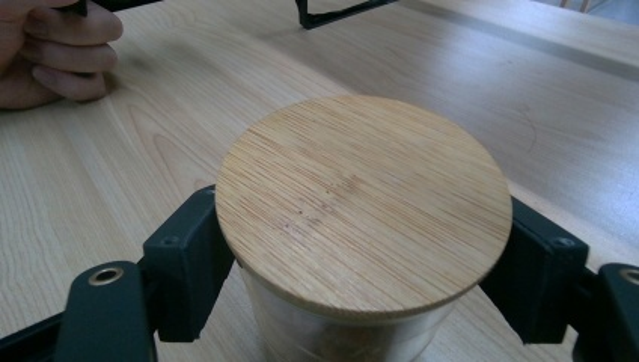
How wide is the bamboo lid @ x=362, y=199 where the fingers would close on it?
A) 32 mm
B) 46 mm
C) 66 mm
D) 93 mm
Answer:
C
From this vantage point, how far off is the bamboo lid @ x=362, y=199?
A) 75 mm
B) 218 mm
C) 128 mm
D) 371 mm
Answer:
A
